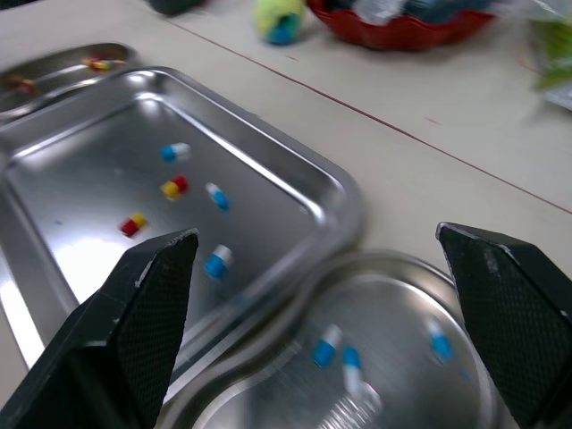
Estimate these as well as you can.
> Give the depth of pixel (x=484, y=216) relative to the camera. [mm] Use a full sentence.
The depth of pixel (x=484, y=216) is 229 mm.
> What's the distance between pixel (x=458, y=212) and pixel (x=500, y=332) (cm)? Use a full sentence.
From pixel (x=458, y=212) to pixel (x=500, y=332) it is 17.6 cm.
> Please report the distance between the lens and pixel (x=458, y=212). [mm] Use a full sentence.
Pixel (x=458, y=212) appears at a camera distance of 232 mm.
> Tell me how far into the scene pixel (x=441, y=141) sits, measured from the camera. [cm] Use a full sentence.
Pixel (x=441, y=141) sits 28.4 cm from the camera.
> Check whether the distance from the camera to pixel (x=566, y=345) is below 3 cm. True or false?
false
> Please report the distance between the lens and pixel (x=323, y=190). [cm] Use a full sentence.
Looking through the camera, pixel (x=323, y=190) is about 24.1 cm away.
